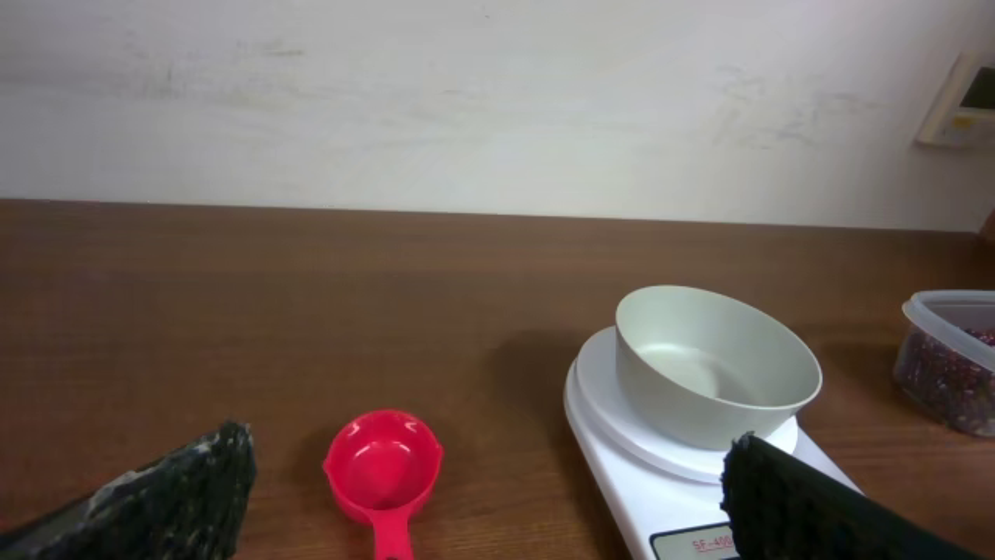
[INFO] fingertips → the red scoop: 202 millimetres
[INFO] L/R offset from the fingertips to the bowl at [720, 374]: Right: 150 millimetres
[INFO] remaining end effector advance to the white scale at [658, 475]: 136 millimetres
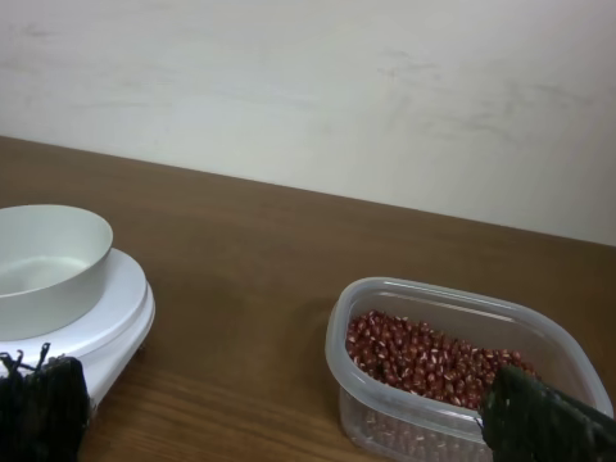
[INFO] fingertips → the white bowl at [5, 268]: 321 millimetres
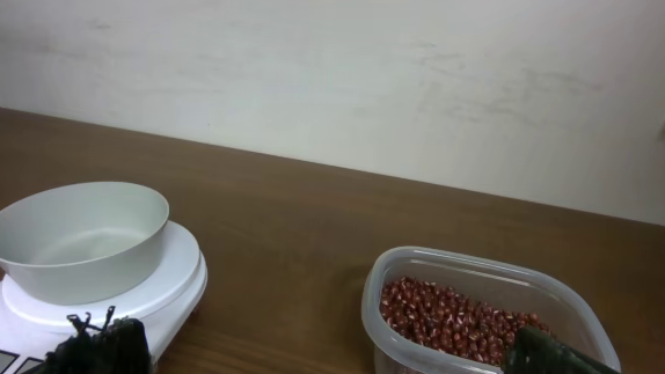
[INFO] fingertips → the white bowl at [72, 240]: 321 millimetres
